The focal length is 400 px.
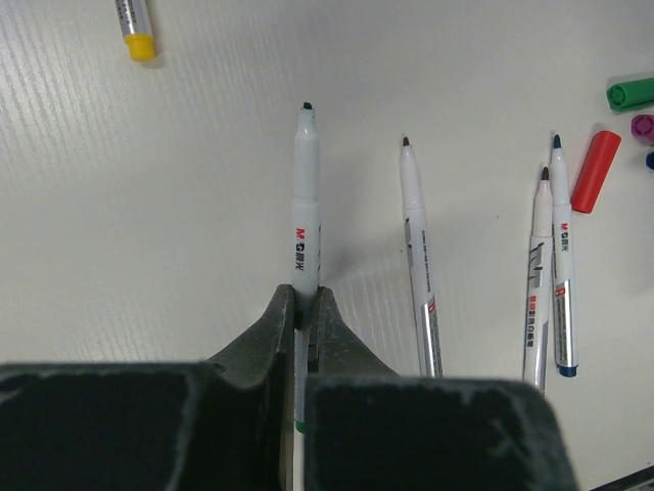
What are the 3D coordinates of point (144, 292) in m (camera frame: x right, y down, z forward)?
(-0.079, 0.019, 0.175)

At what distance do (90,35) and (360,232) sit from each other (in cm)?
13.6

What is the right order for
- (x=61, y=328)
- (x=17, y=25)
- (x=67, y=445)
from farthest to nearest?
1. (x=61, y=328)
2. (x=17, y=25)
3. (x=67, y=445)

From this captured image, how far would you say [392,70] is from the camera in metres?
0.180

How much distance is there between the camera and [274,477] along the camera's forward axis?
75 millimetres

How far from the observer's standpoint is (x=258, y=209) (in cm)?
17.9

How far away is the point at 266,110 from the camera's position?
0.564ft

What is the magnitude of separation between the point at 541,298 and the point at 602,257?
4.9cm

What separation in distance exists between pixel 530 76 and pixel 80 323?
23.9 cm

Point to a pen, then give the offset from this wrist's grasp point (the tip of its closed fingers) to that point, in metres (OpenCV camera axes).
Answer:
(305, 205), offset (-0.008, -0.032, -0.023)

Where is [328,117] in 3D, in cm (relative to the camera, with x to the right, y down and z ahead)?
(0.1, -5.8, 17.8)

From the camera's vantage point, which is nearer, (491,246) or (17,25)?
(17,25)

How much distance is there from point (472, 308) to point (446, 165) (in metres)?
0.077

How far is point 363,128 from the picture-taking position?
182 millimetres

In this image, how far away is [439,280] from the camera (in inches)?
8.08

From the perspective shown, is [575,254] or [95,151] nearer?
[95,151]

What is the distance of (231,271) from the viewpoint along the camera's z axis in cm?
18.1

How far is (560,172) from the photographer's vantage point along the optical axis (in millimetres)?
204
